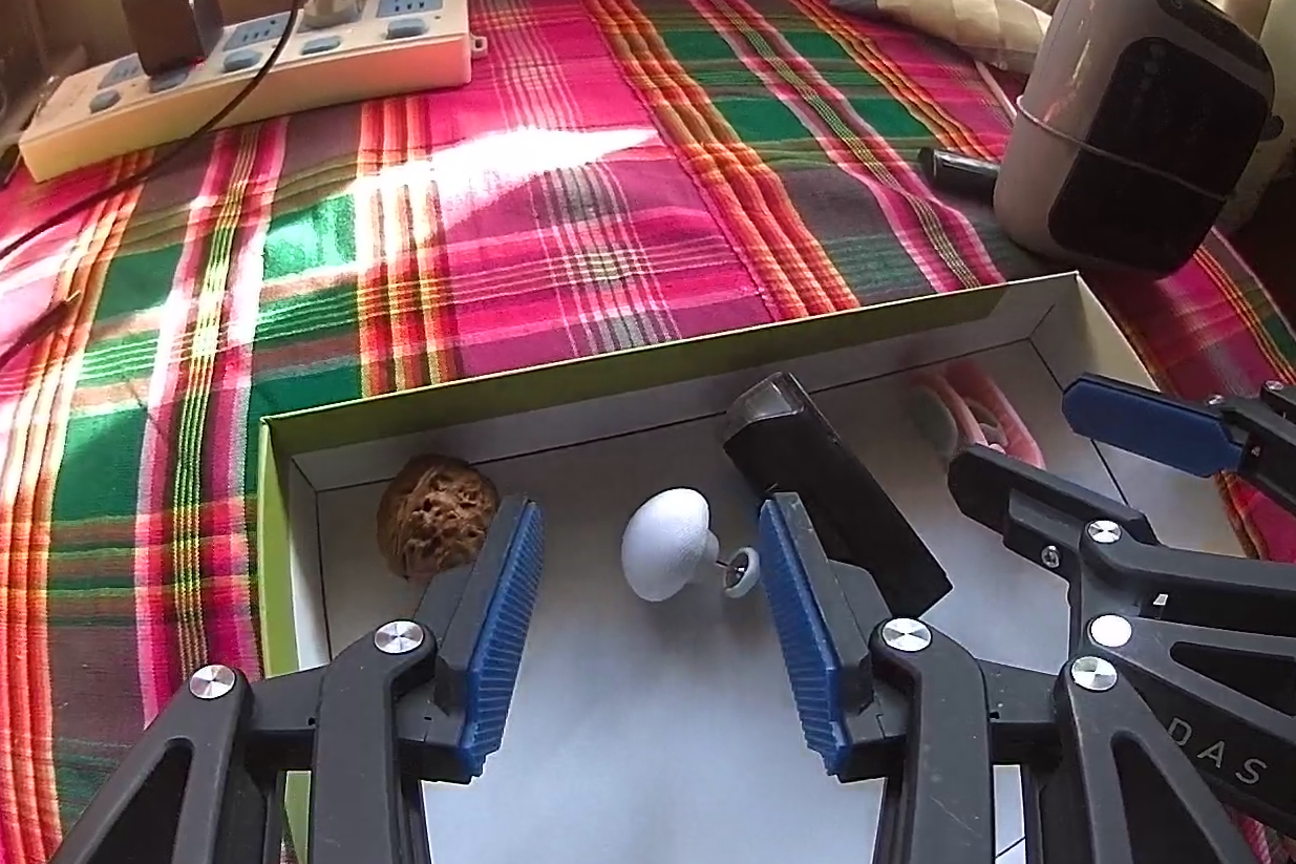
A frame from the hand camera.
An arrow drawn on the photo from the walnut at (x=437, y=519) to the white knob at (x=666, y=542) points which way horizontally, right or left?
right
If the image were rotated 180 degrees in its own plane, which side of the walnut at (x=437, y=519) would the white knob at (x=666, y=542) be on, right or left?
left
